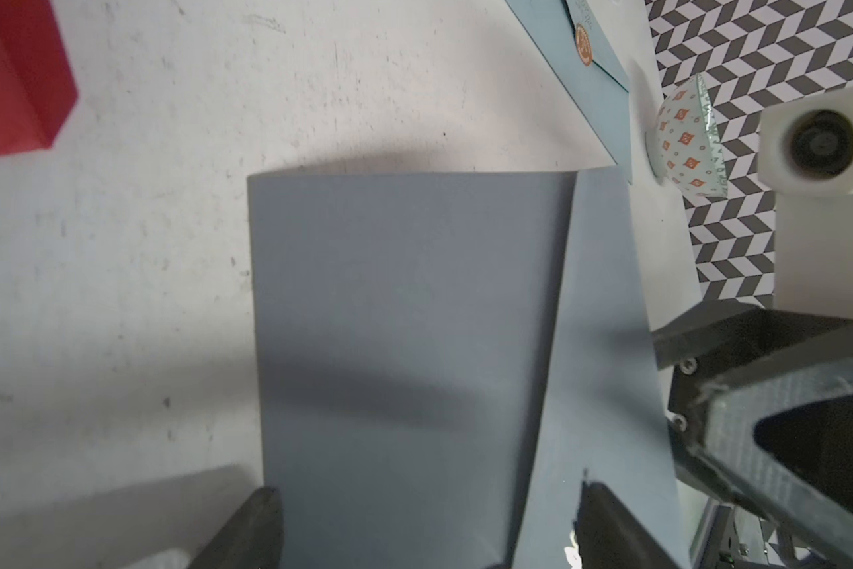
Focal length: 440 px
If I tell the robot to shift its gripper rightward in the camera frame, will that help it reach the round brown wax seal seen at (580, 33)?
yes

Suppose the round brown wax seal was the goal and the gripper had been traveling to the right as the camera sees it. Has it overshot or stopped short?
stopped short

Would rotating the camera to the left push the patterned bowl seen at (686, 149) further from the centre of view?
yes

